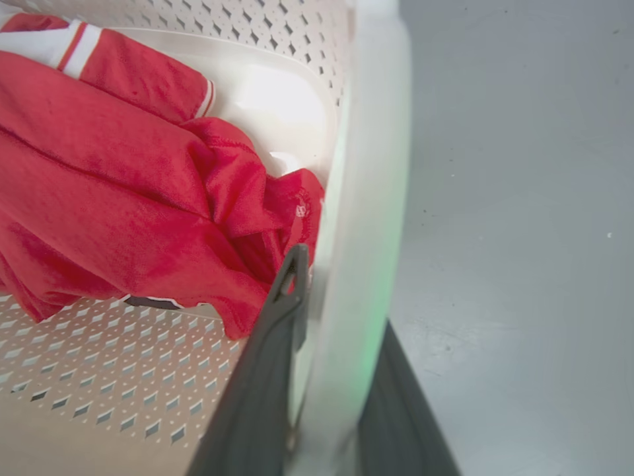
Q1. Can you tell me which is farther away, the surface at (211, 262) or the surface at (278, 100)?
A1. The surface at (278, 100), I'd say.

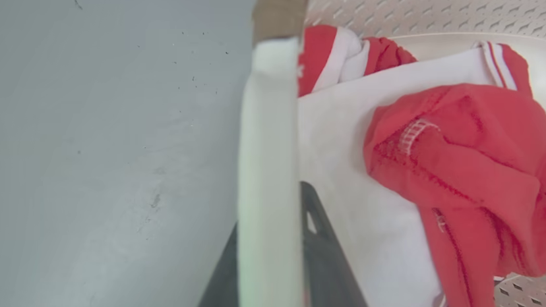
Q2. Can you tell me which is farther away, the surface at (356, 143) or the surface at (524, 43)?
A2. The surface at (524, 43), I'd say.

